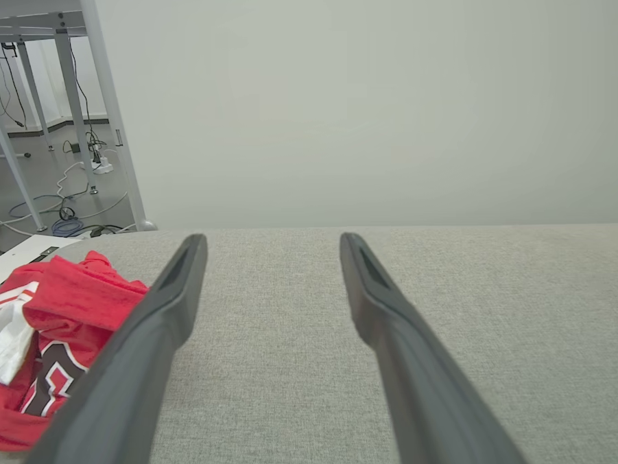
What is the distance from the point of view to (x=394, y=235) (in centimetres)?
47.4

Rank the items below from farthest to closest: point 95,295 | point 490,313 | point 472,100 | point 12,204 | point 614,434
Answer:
point 12,204 > point 472,100 > point 490,313 > point 614,434 > point 95,295

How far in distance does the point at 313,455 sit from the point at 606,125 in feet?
2.587

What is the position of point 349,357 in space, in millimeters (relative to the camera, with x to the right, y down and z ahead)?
(32, 102, 283)

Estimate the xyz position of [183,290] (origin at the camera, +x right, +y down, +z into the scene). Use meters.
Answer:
(-0.030, 0.014, 0.077)

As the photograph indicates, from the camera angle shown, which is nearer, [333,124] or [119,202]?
[333,124]

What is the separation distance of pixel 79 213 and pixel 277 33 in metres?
1.225

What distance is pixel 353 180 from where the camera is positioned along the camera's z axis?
0.703 m

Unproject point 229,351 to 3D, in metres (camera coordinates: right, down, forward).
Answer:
(-0.068, 0.102, 0.282)

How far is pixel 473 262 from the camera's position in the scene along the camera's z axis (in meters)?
0.407

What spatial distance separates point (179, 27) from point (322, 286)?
50.2 centimetres

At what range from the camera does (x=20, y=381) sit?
0.203 m

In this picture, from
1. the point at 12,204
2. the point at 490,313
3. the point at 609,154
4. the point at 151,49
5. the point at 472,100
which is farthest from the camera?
the point at 12,204

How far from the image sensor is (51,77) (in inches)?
89.67

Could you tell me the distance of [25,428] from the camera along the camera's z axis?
18.7 cm

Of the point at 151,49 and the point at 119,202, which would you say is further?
the point at 119,202

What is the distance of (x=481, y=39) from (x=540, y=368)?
0.528m

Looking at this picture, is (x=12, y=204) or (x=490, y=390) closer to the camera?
(x=490, y=390)

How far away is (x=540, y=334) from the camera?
31.3 cm

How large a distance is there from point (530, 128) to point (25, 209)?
1782mm

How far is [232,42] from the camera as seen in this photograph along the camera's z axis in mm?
553

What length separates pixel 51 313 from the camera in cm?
18.5

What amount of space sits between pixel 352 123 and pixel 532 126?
0.331 m
